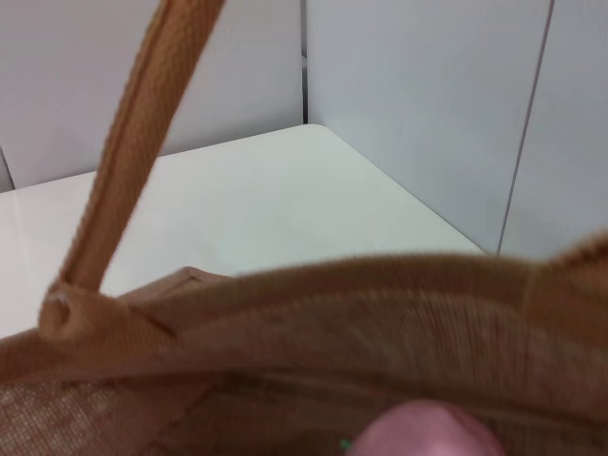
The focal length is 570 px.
Question: Estimate the real-world distance between the surface at (203, 240) and the surface at (100, 143).
A: 9.1 inches B: 1.9 inches C: 0.9 inches D: 4.2 inches
Answer: A

Question: Give me the depth of the surface at (583, 62).
A: 2.7 inches B: 15.8 inches C: 4.8 inches D: 8.7 inches
Answer: B

Question: For this image, determine the depth of the surface at (100, 143).
A: 28.0 inches B: 50.3 inches
Answer: A

Question: I'm wondering how far the surface at (158, 213) is from the surface at (583, 62).
A: 56.1 inches B: 30.8 inches C: 16.9 inches
Answer: C

Question: What's the distance from my viewpoint to the surface at (352, 180)?
A: 58.6 inches B: 26.7 inches C: 128.4 inches D: 281.5 inches
Answer: B

